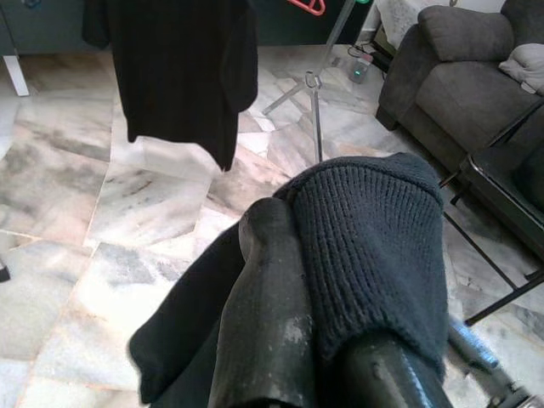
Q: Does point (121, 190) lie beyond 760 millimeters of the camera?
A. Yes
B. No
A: A
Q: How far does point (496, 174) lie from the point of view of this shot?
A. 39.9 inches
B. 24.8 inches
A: A
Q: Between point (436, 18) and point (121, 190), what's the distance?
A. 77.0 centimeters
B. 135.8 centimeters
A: B
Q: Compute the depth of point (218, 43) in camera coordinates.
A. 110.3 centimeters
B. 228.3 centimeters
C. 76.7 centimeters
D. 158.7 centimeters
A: C
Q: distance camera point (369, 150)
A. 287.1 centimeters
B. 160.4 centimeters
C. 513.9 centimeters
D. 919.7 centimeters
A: B
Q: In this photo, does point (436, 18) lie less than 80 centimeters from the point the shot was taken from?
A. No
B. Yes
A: A
